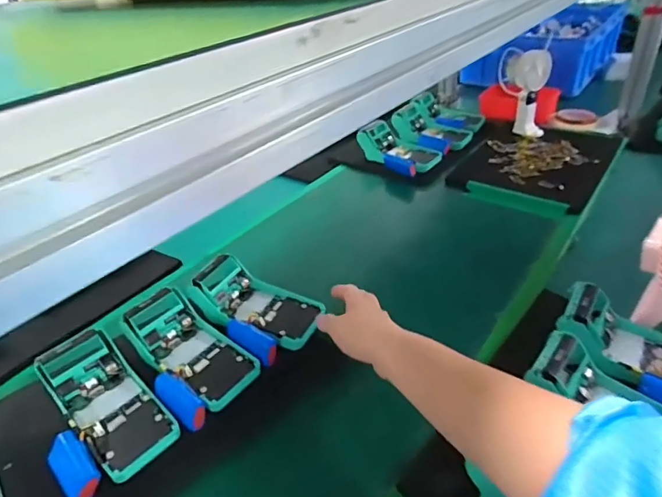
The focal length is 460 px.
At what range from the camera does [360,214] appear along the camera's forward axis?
35.17 inches

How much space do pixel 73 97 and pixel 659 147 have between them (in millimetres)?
1209

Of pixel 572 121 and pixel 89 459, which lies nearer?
pixel 89 459

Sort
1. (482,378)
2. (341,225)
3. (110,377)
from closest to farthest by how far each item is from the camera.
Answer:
(482,378) → (110,377) → (341,225)

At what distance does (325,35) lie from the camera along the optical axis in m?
0.208

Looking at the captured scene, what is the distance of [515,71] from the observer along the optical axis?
100.3 cm

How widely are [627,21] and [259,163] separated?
173.2 cm

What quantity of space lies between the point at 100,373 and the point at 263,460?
210mm

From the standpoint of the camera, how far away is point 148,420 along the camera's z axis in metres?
0.484

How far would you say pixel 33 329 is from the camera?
0.669m

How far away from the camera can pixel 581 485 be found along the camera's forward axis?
0.241m

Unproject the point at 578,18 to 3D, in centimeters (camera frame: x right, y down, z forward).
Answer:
(74.8, -69.7, 137.1)

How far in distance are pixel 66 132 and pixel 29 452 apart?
0.470 metres

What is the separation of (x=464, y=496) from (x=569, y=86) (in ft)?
3.845

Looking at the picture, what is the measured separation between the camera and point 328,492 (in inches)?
17.81

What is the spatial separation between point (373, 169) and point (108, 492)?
731mm

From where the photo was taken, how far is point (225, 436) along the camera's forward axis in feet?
1.595

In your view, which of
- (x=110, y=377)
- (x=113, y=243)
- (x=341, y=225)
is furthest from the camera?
(x=341, y=225)

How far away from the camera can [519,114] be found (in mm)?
1029

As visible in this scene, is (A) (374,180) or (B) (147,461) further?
(A) (374,180)

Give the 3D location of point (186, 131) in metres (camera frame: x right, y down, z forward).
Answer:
(-0.053, -0.043, 0.168)

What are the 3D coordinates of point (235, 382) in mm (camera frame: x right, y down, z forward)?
(-106, 148, 513)

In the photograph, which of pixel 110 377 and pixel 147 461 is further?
pixel 110 377
